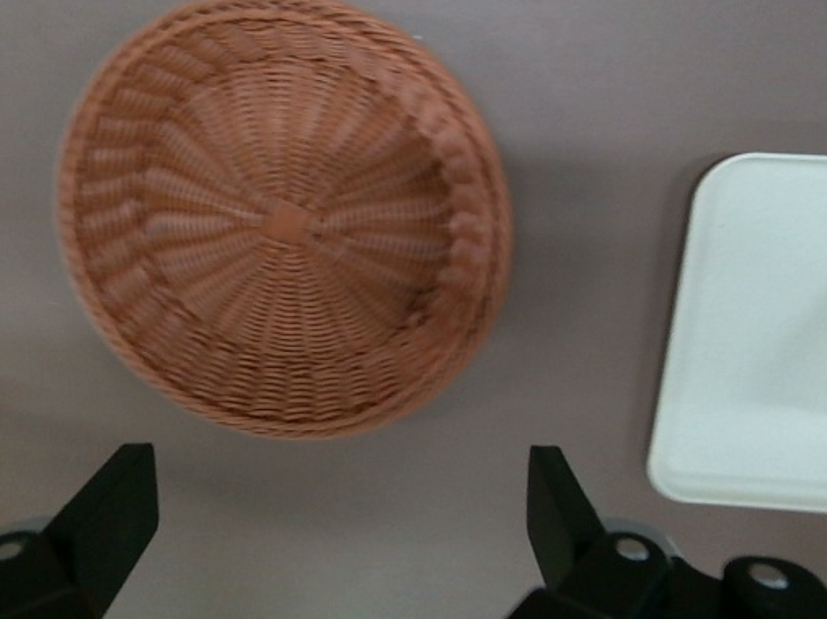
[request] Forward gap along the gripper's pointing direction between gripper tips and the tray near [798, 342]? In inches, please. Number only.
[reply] 11
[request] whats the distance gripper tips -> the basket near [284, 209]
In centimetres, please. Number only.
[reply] 29
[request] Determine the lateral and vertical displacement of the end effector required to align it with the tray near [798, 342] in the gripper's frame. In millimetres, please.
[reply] 298 to the right; 58 down
